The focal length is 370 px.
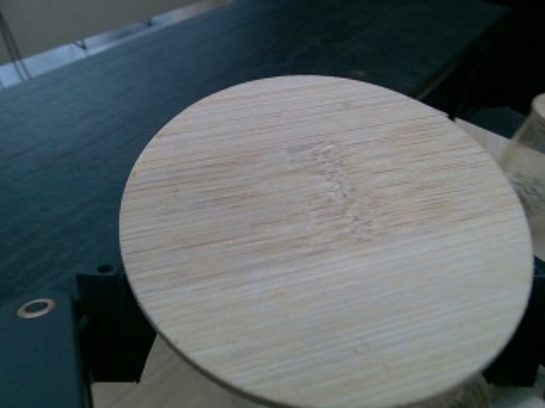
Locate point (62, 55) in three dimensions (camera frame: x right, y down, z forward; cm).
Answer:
(-117.9, -83.6, 202.6)

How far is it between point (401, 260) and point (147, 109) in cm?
20.7

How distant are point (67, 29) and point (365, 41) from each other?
1.482m

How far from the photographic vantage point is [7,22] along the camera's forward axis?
123.6cm

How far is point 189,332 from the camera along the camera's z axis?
0.196 feet

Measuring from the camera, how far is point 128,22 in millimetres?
1547

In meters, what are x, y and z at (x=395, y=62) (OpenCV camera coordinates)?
(0.091, -0.105, 0.275)

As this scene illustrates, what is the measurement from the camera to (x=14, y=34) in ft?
4.165

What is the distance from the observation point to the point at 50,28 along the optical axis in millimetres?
1334

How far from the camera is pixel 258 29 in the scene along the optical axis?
1.026 ft

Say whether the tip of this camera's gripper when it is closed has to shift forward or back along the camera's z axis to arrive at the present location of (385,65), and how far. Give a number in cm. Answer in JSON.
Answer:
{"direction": "forward", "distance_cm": 15.7}

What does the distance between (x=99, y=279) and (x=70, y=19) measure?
5.407 ft

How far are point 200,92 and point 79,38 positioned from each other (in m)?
1.500

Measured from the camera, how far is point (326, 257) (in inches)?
2.70

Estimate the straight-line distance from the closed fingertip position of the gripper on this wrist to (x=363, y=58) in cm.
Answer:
21.2

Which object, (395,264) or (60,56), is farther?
(60,56)

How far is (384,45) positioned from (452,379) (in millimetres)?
288

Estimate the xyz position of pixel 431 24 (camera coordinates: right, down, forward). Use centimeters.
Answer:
(13.8, -15.6, 32.3)

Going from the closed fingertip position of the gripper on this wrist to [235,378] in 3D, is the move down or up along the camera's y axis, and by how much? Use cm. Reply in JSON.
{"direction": "down", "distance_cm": 2.0}

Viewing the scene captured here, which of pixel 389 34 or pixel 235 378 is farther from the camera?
pixel 389 34

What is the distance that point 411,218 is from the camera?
2.95 inches

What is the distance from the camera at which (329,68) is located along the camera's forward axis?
26.7cm

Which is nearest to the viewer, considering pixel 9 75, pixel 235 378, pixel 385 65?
pixel 235 378

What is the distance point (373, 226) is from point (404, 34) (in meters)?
0.290

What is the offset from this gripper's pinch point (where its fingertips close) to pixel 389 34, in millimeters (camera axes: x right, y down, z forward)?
(90, -148, 194)

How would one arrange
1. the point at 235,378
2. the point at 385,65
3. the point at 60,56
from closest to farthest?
the point at 235,378 < the point at 385,65 < the point at 60,56

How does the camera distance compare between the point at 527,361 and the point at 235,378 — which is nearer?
the point at 235,378
